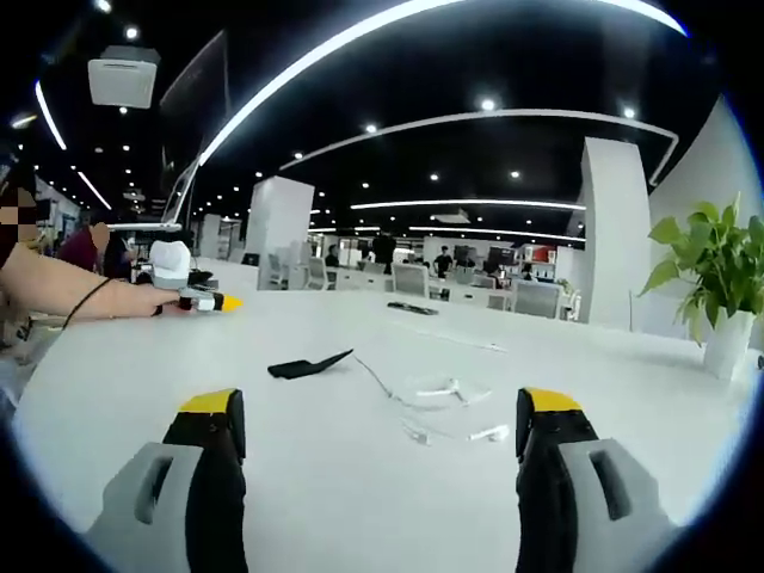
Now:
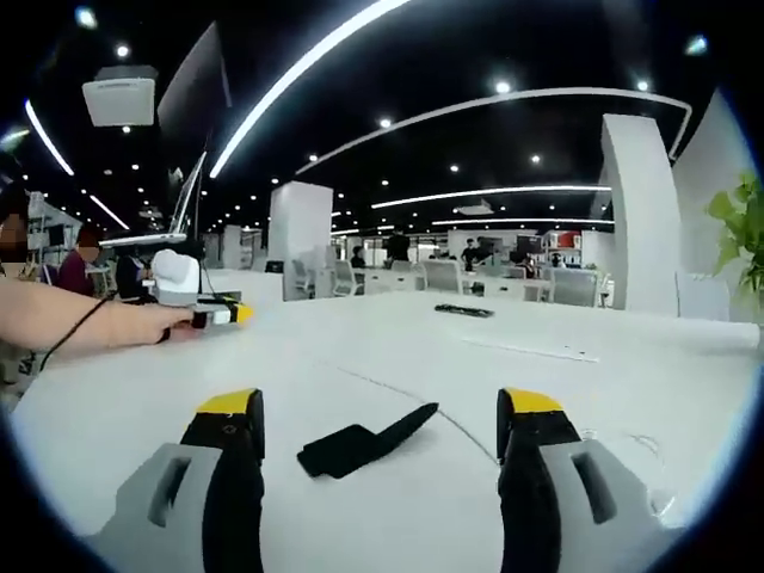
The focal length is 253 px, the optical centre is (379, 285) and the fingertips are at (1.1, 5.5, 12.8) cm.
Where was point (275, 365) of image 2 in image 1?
[254, 346]
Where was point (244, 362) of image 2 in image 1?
[226, 342]
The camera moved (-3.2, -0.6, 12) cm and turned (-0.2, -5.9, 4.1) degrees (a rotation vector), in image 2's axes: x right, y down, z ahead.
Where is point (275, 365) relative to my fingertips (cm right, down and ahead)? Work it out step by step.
Same point in image 1: (254, 346)
Lens distortion: too large to triangulate
Depth ≈ 25.5 cm
Right of the camera ≈ -11.7 cm
Down from the camera ≈ 9.0 cm
From the fingertips = (right, down, depth) − fingertips = (-11.7, 9.0, 25.5) − (1.1, 5.5, 12.8) = (-12.8, 3.5, 12.7) cm
Is that point where the fingertips would close? no
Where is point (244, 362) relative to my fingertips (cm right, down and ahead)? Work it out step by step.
Same point in image 1: (226, 342)
Lens distortion: too large to triangulate
Depth ≈ 25.3 cm
Right of the camera ≈ -15.7 cm
Down from the camera ≈ 8.9 cm
From the fingertips = (right, down, depth) − fingertips = (-15.7, 8.9, 25.3) − (1.1, 5.5, 12.8) = (-16.8, 3.4, 12.5) cm
Is that point where the fingertips would close? no
